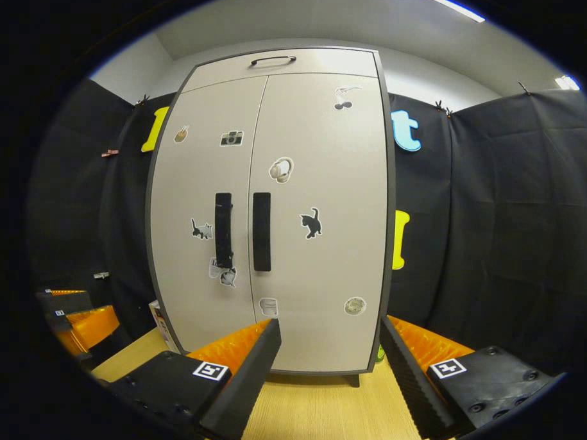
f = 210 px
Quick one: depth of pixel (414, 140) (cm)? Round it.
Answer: 92 centimeters
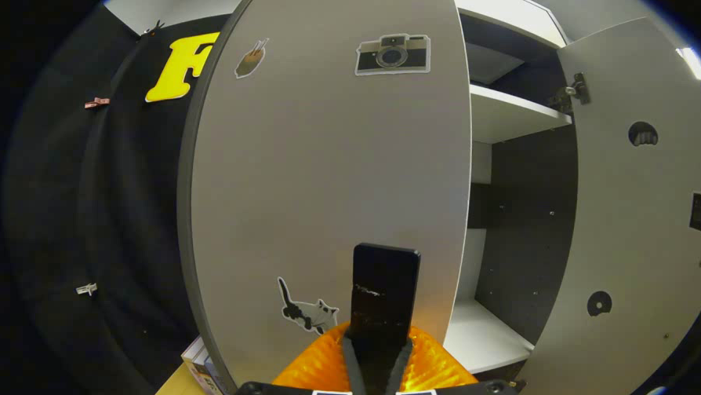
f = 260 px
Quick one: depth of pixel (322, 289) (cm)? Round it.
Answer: 15 centimeters
